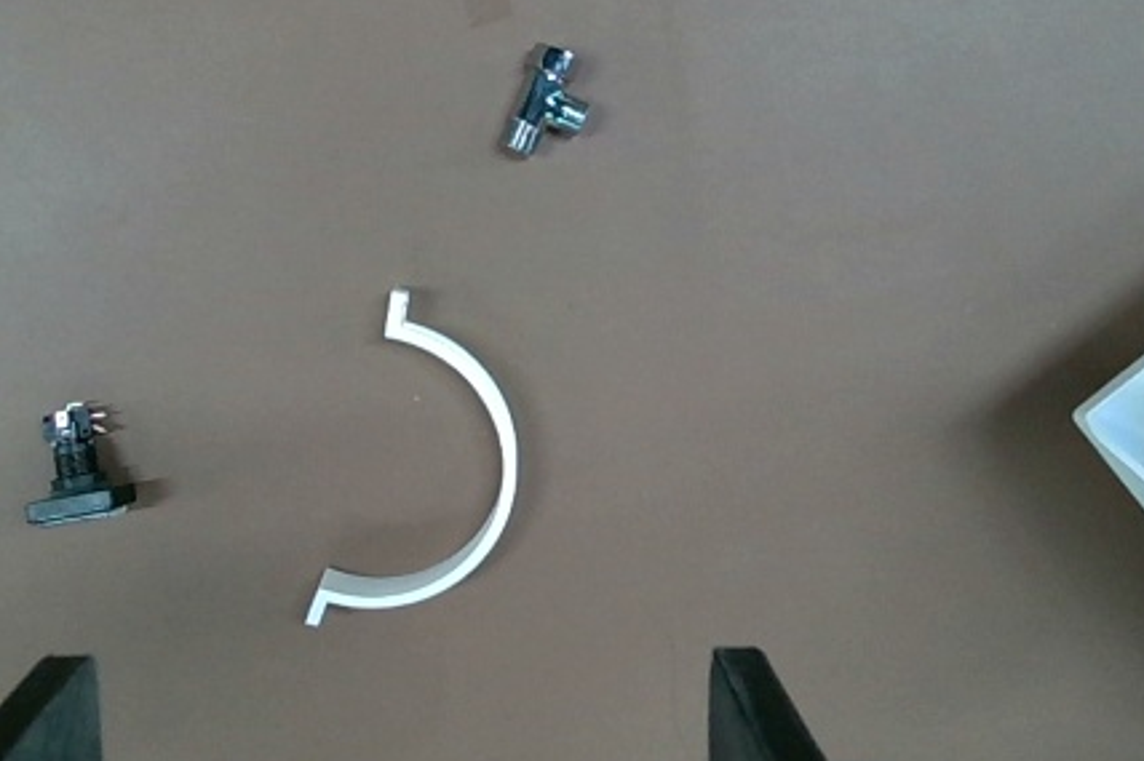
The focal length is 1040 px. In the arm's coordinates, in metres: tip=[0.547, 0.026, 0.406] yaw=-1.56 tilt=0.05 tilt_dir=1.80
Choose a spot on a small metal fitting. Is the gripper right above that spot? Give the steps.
Small metal fitting: at (546, 105)
Where the gripper would land: (496, 323)
Error right in the image ≈ 0.028 m
Error up in the image ≈ 0.117 m
Image right, in the arm's axes = (cos(yaw), sin(yaw)) = (cos(-1.56), sin(-1.56)) = (0.011, -1.000)
Image up, in the arm's axes = (-sin(yaw), cos(yaw)) = (1.000, 0.011)
Move = error right · image right + error up · image up = 0.028 · (0.011, -1.000) + 0.117 · (1.000, 0.011) = (0.117, -0.027) m
New position = tip + move = (0.547, 0.026) + (0.117, -0.027) = (0.664, -0.001) m
Length of the move = √(0.117² + (-0.027)²) = 0.120 m
Lined up (within 0.02 m)? 0.120 ≥ 0.02, so no
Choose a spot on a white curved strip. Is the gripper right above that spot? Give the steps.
White curved strip: at (509, 455)
Where the gripper would land: (496, 323)
Error right in the image ≈ 0.006 m
Error up in the image ≈ -0.069 m
Image right, in the arm's axes = (cos(yaw), sin(yaw)) = (cos(-1.56), sin(-1.56)) = (0.011, -1.000)
Image up, in the arm's axes = (-sin(yaw), cos(yaw)) = (1.000, 0.011)
Move = error right · image right + error up · image up = 0.006 · (0.011, -1.000) + (-0.069) · (1.000, 0.011) = (-0.069, -0.007) m
New position = tip + move = (0.547, 0.026) + (-0.069, -0.007) = (0.478, 0.019) m
Length of the move = √((-0.069)² + (-0.007)²) = 0.069 m
Lined up (within 0.02 m)? 0.069 ≥ 0.02, so no
